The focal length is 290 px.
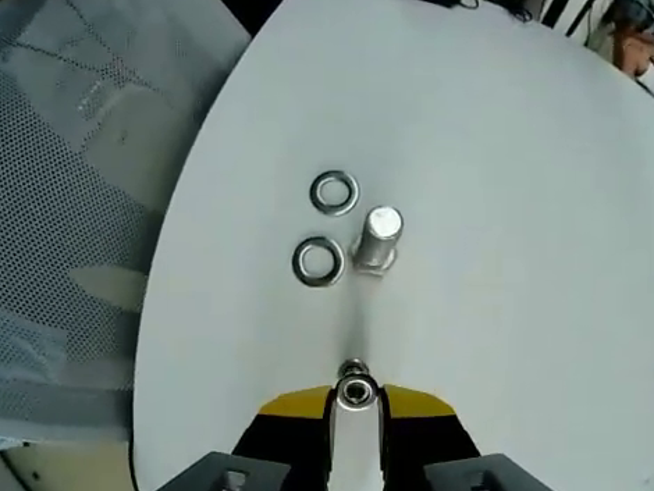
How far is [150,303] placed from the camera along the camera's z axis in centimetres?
20.5

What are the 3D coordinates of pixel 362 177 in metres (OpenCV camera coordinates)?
(0.027, -0.053, 0.221)

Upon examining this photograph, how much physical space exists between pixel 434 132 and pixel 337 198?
0.106 metres

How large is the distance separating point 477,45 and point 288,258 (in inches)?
13.39

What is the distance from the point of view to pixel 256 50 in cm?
27.5

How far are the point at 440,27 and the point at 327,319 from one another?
36.8 cm

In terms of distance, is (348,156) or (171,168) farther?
(171,168)

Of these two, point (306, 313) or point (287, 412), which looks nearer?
point (287, 412)

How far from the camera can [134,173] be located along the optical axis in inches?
9.06

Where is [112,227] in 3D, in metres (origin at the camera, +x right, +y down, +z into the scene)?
(-0.196, -0.018, 0.214)

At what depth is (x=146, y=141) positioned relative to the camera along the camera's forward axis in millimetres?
234

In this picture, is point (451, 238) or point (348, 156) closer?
point (451, 238)

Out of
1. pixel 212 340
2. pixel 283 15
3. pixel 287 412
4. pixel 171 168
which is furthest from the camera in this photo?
pixel 283 15

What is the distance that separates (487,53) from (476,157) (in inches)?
7.02

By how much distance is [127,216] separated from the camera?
22.8 cm

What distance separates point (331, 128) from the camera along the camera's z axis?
23.5cm

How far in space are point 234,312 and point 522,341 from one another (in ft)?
0.713

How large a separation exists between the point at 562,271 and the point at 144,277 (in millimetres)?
375

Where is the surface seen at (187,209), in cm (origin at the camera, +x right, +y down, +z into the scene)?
(-11.7, -3.1, 22.4)

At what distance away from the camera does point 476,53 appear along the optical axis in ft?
0.858

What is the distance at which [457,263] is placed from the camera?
0.653 ft

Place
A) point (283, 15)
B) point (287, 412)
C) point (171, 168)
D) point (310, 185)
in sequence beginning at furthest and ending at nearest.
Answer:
point (283, 15) > point (171, 168) > point (310, 185) > point (287, 412)

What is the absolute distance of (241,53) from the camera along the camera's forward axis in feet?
0.954
